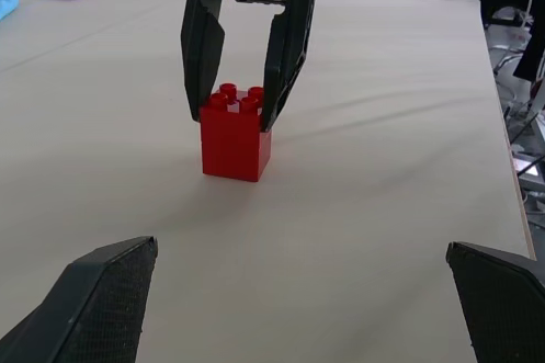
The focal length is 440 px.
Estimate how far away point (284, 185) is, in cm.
22.8
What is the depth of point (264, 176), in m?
0.236
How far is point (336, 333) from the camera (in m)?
0.151
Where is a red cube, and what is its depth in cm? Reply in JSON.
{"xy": [235, 144], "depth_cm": 22.5}
